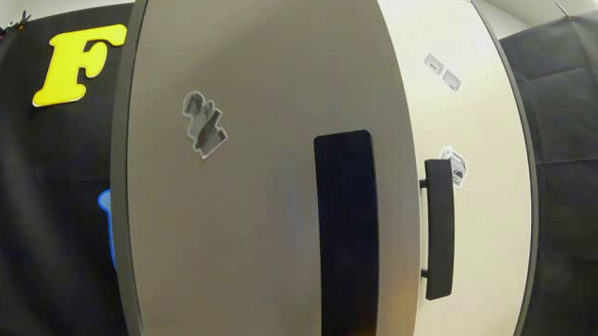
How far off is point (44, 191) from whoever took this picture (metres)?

It's 0.576 metres away.

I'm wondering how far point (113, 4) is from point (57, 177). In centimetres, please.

~70.9 centimetres

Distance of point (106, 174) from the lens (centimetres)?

Its depth is about 65.5 centimetres.

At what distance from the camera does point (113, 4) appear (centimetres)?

Its depth is about 76.0 centimetres.

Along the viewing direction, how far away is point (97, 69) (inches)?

It's about 27.6 inches away.

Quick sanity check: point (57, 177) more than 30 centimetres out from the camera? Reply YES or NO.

YES

